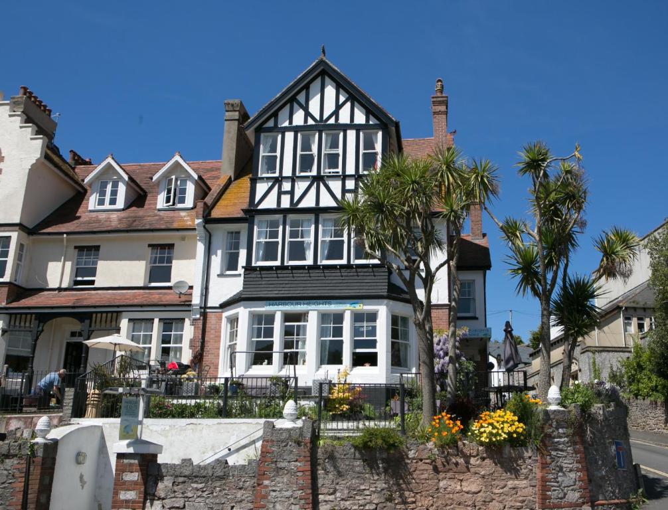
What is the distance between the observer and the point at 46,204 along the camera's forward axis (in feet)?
92.1

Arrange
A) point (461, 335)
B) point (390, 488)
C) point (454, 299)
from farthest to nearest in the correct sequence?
point (461, 335) > point (454, 299) > point (390, 488)

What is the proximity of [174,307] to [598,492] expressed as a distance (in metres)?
15.9

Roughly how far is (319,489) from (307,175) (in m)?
12.8

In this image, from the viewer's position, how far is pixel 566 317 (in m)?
17.9

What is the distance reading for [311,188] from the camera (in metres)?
24.3

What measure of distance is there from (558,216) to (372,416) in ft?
24.0

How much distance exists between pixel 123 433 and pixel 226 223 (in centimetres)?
1204

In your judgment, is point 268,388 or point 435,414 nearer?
point 435,414

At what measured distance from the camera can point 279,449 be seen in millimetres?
14211

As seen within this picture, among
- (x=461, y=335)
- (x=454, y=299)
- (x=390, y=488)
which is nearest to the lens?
(x=390, y=488)

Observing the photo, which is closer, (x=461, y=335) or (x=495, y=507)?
(x=495, y=507)

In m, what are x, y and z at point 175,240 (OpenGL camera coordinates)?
(-6.31, 0.57, -26.58)

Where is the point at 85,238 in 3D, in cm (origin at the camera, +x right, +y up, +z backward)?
(-1007, 69, -2708)

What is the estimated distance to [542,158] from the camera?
1780 cm

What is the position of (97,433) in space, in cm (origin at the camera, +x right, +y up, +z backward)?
(-593, -446, -1670)

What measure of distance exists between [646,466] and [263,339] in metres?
13.0

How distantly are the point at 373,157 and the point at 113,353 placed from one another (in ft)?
37.6

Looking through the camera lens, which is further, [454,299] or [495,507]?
[454,299]

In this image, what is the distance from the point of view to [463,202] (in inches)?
689

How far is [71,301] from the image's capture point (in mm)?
25578

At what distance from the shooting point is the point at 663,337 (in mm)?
29812

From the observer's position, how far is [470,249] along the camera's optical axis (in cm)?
2681
